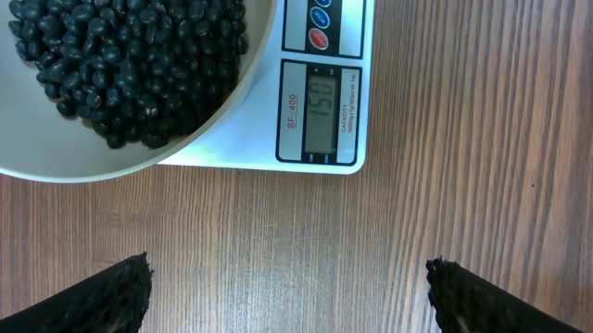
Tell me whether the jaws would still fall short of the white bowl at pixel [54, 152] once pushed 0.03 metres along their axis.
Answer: yes
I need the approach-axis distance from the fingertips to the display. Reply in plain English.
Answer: To be level with the display, the gripper must still advance 0.120 metres.
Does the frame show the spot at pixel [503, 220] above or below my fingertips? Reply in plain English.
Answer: The spot at pixel [503, 220] appears above the fingertips in the frame.
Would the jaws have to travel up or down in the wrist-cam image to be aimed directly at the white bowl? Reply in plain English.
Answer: The gripper, to aim squarely at the white bowl, must move in the image up.
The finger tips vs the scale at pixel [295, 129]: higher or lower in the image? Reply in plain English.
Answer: The finger tips are lower in the image.
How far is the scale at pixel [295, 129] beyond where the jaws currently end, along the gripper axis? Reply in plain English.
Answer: Counting only the direction the gripper points, the scale is ahead of the jaw tips by 0.119 metres.
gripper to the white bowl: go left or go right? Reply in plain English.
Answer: Aligning the TCP with the white bowl requires a shift to the left.
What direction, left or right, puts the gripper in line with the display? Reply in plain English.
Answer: The lateral correction needed for the display is to the right.
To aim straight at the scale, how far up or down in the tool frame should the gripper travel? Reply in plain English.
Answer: In the gripper frame, the vertical correction needed to align with the scale is 0.007 metres up.
